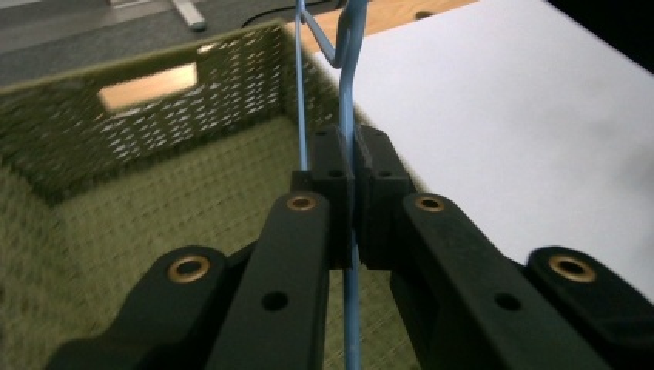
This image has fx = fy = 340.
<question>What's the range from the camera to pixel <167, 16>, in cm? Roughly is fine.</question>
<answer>145cm</answer>
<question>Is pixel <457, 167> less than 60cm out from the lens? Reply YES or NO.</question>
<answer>YES</answer>
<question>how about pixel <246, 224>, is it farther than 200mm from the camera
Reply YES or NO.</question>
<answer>YES</answer>
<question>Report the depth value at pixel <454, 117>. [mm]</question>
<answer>443mm</answer>
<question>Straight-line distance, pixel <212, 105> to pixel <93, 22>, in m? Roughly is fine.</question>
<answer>1.44m</answer>
